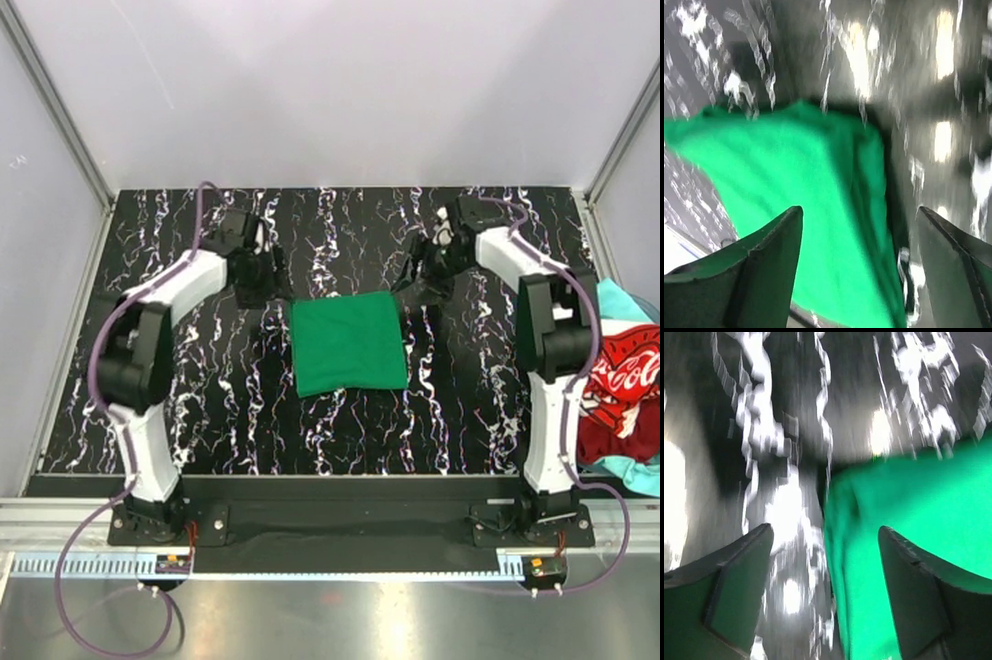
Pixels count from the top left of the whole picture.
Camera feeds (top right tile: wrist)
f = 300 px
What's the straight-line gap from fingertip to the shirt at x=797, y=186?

62 mm

